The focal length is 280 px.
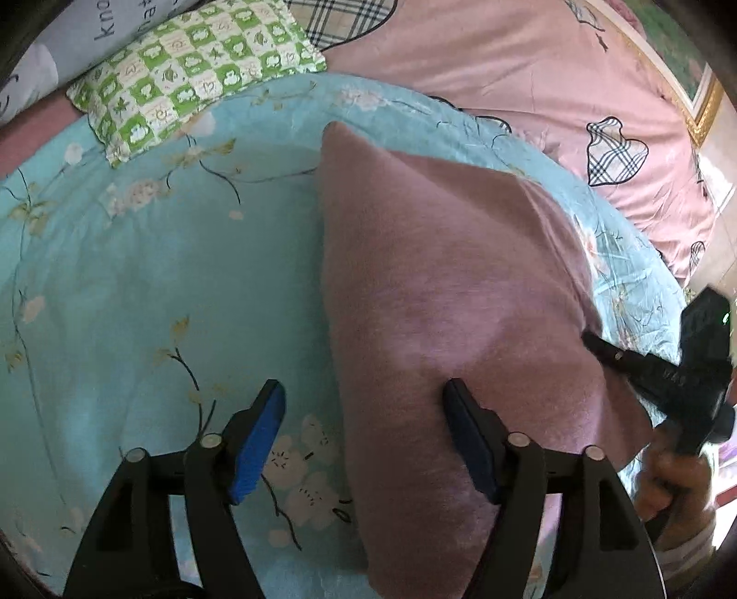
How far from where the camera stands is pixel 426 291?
5.03 inches

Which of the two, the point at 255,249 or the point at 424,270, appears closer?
the point at 424,270

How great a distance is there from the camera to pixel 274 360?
0.489ft

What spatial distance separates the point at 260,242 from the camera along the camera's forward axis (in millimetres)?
190

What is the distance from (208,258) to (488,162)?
37.2 cm

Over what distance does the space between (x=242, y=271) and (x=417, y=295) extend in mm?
114

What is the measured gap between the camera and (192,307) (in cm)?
15.0

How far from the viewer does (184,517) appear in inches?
3.49

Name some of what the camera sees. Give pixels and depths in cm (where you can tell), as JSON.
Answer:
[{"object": "turquoise floral bedspread", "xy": [152, 286], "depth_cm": 14.8}, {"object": "mauve knit garment", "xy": [442, 323], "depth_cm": 12.3}, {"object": "green checked pillow", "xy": [194, 65]}]

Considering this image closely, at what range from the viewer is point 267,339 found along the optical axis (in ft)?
0.51

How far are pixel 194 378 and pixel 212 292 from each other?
0.184 feet

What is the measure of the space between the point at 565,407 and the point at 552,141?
1.653 ft

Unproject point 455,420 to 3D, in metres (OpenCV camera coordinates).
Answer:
(0.033, 0.040, 0.094)

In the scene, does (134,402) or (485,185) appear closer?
(134,402)

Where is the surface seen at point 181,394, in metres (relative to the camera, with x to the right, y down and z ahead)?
(-0.096, 0.045, 0.123)

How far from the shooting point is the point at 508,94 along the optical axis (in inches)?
13.66

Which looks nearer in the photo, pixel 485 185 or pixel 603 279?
pixel 485 185

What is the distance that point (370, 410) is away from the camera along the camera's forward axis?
0.11 meters
